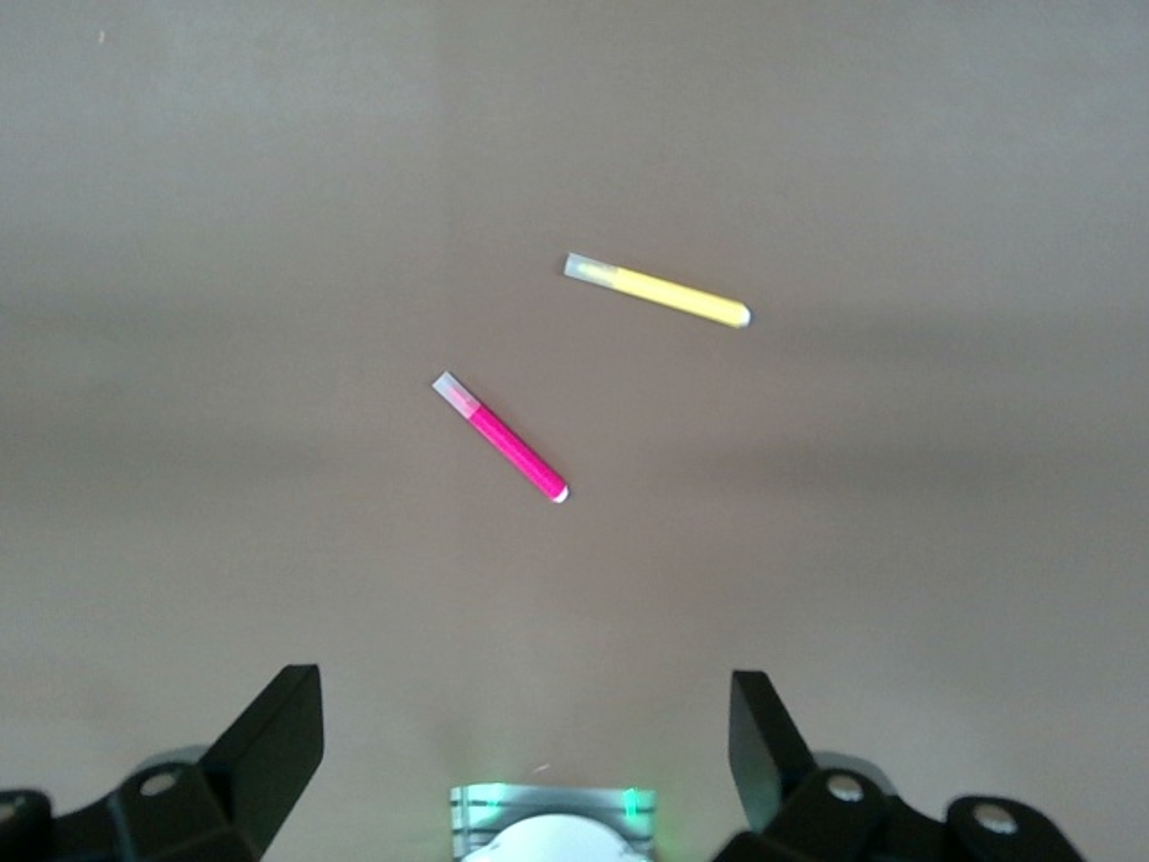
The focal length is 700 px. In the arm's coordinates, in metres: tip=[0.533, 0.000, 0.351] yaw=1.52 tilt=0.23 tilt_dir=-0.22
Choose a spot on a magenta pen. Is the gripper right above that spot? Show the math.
Magenta pen: pixel (449, 387)
Going straight down, the gripper lands at: (576, 348)
Offset right in the image ~ -0.094 m
Offset up in the image ~ -0.028 m
Image right, in the arm's axes = (cos(yaw), sin(yaw)) = (cos(1.52), sin(1.52)) = (0.051, 0.999)
Image up, in the arm's axes = (-sin(yaw), cos(yaw)) = (-0.999, 0.051)
Move = offset right * image right + offset up * image up = -0.094 * (0.051, 0.999) + (-0.028) * (-0.999, 0.051) = (0.023, -0.095) m
Goal = tip + move = (0.533, 0.000) + (0.023, -0.095) = (0.556, -0.095) m
Distance to move = sqrt(0.023**2 + (-0.095)**2) = 0.098 m
Lined up (within 0.02 m)? 0.098 >= 0.02, so no
